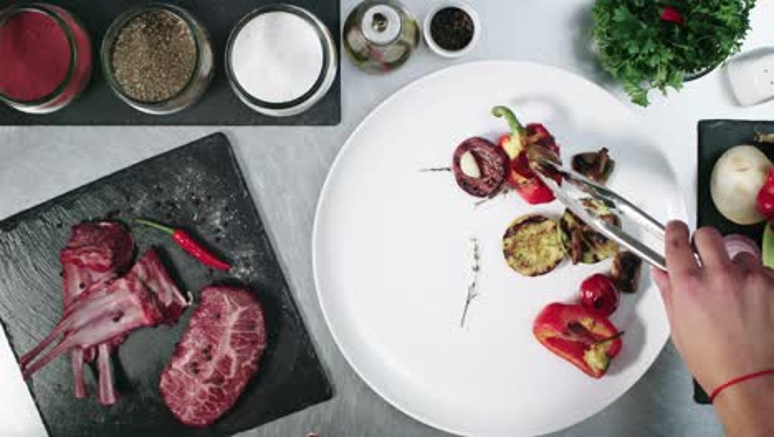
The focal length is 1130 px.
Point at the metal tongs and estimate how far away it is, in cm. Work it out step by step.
Location: (602, 196)
Opposite edges: (526, 151), (665, 262)
Apparent size = √((665 - 526)² + (262 - 151)²) = 178 px
Real size ≈ 14.2 cm
Distance = focal length · real size / apparent size = 1130 · 14.2 / 178 = 90.1 cm
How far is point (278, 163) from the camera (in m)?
0.963
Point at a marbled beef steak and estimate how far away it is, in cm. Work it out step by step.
Location: (215, 356)
Opposite edges: (184, 422), (245, 288)
Apparent size = √((245 - 184)² + (422 - 288)²) = 147 px
Real size ≈ 12.4 cm
Distance = focal length · real size / apparent size = 1130 · 12.4 / 147 = 95.3 cm
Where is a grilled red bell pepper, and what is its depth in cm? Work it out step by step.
Location: (520, 158)
Opposite edges: (510, 110), (536, 204)
Apparent size = √((536 - 510)² + (204 - 110)²) = 98 px
Real size ≈ 8.0 cm
Distance = focal length · real size / apparent size = 1130 · 8.0 / 98 = 92.2 cm
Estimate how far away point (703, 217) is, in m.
0.970
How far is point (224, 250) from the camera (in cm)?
95.5
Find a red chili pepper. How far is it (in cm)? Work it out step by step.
Location: (189, 245)
Opposite edges: (134, 219), (230, 268)
Apparent size = √((230 - 134)² + (268 - 219)²) = 108 px
Real size ≈ 9.1 cm
Distance = focal length · real size / apparent size = 1130 · 9.1 / 108 = 95.2 cm
